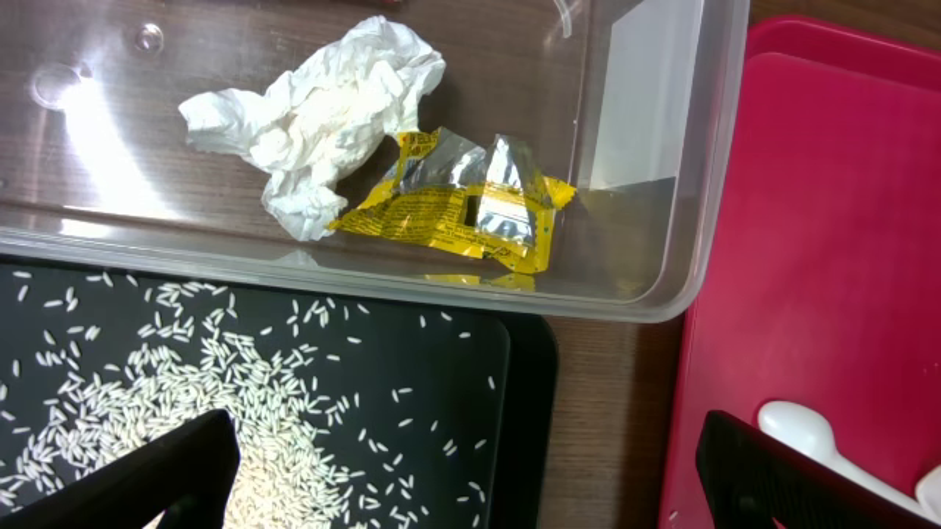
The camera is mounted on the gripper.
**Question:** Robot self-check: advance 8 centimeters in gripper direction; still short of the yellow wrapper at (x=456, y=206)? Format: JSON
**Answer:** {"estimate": true}

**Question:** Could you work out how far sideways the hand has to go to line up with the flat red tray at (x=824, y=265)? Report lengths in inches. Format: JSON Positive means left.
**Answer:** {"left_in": -8.2}

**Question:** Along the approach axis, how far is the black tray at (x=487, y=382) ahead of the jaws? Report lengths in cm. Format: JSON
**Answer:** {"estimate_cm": 11.8}

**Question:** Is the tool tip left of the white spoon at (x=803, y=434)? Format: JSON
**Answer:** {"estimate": true}

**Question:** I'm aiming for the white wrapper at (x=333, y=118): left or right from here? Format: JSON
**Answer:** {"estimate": "left"}

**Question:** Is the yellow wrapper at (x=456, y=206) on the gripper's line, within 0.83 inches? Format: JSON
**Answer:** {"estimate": true}

